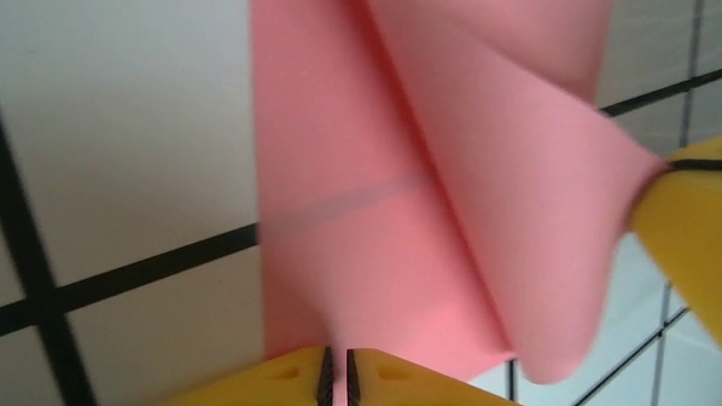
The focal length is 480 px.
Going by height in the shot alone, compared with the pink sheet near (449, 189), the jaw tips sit lower.
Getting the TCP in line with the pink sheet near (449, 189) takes 23 mm to the right and 28 mm up.
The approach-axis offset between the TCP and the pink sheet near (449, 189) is 23 mm.
